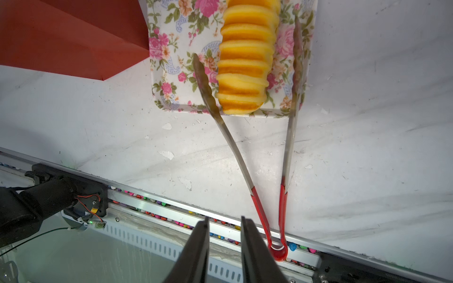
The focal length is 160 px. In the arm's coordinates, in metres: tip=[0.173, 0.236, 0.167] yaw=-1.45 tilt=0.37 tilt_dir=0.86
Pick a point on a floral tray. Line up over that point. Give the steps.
Floral tray: pixel (184, 22)
Going straight down, the gripper lands at: (250, 154)
Offset right in the image ≈ -0.098 m
Offset up in the image ≈ 0.174 m
Image right, in the arm's axes = (cos(yaw), sin(yaw)) = (cos(-1.45), sin(-1.45)) = (0.121, -0.993)
Image up, in the arm's axes = (-sin(yaw), cos(yaw)) = (0.993, 0.121)
Move = offset right × image right + offset up × image up = -0.098 × (0.121, -0.993) + 0.174 × (0.993, 0.121) = (0.161, 0.118) m
Goal = tip + move = (0.173, 0.236) + (0.161, 0.118) = (0.334, 0.354) m
Distance to move = √(0.161² + 0.118²) = 0.200 m
Lined up before moving (within 0.02 m)? 0.200 ≥ 0.02, so no
